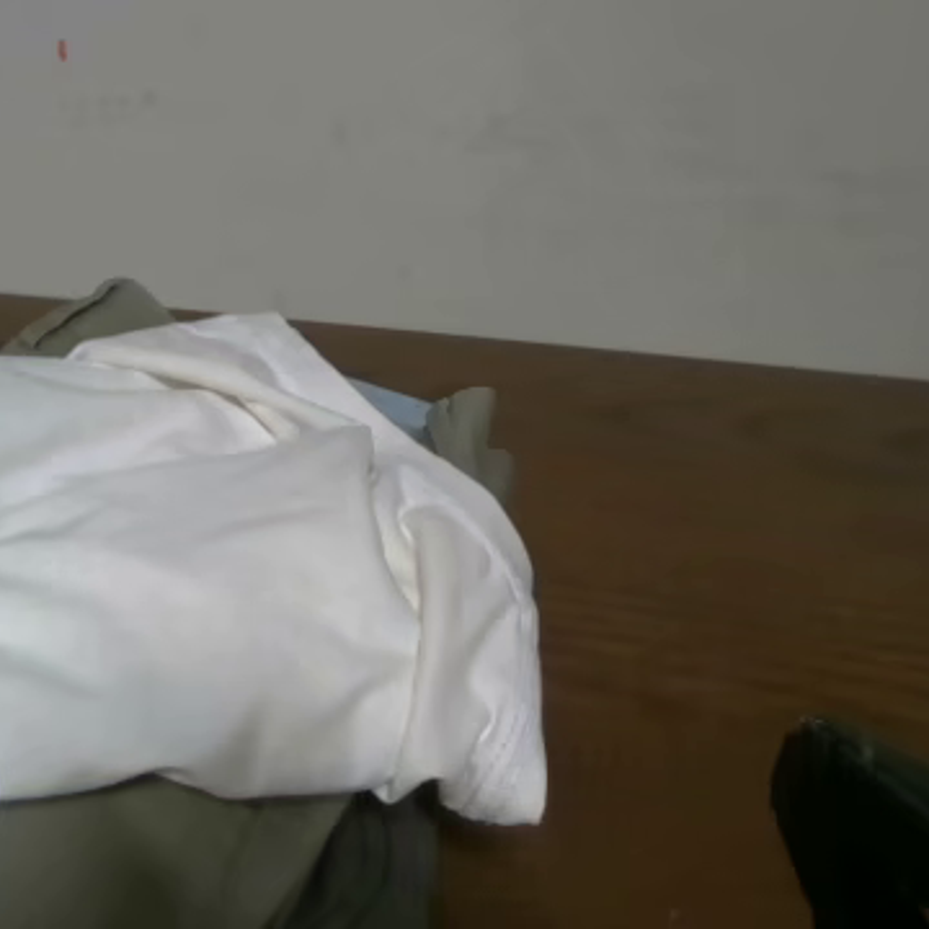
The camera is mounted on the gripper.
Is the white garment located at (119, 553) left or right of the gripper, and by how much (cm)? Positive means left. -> 6.8
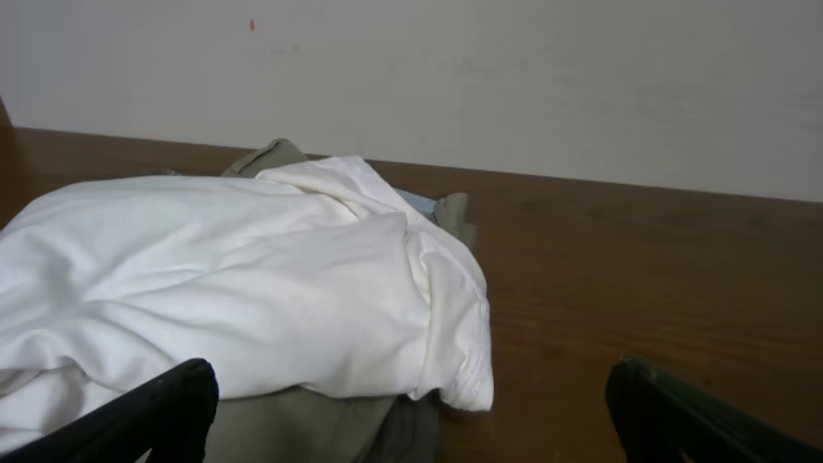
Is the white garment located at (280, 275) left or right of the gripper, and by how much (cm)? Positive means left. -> 6.8
